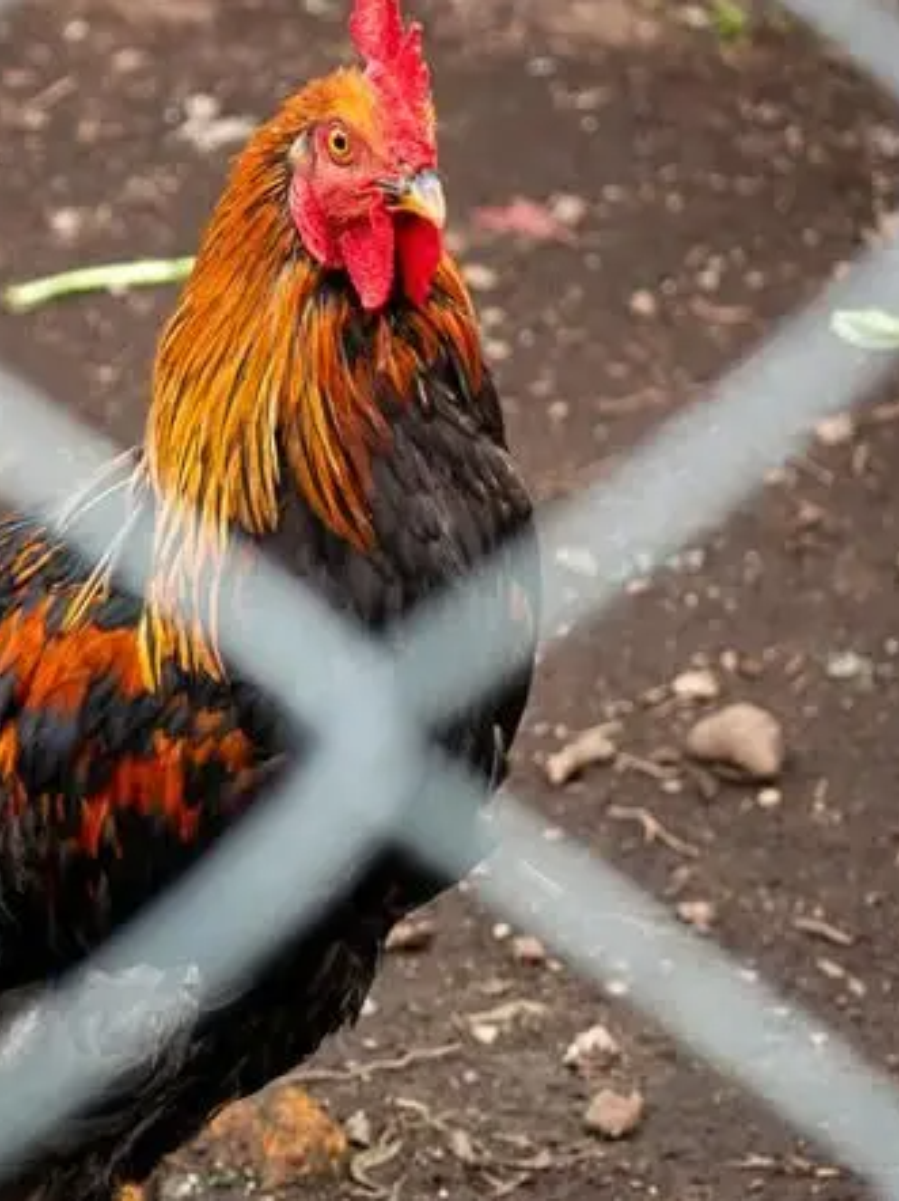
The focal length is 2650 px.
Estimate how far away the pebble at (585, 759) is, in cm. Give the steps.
Edges: (544, 774), (614, 736)
Actual size ≈ 10.1 cm
Apparent size = √((614 - 544)² + (774 - 736)²) = 80 px
Distance from the camera = focal length × actual size / apparent size = 2650 × 10.1 / 80 = 334.6 cm
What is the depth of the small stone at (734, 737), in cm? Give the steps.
Edges: (683, 742), (784, 742)
Actual size ≈ 12.7 cm
Apparent size = 784 - 683 = 101 px
Distance from the camera = focal length × actual size / apparent size = 2650 × 12.7 / 101 = 333.2 cm
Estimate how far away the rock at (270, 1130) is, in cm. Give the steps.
Edges: (208, 1136), (348, 1136)
Actual size ≈ 15.3 cm
Apparent size = 348 - 208 = 140 px
Distance from the camera = focal length × actual size / apparent size = 2650 × 15.3 / 140 = 289.6 cm
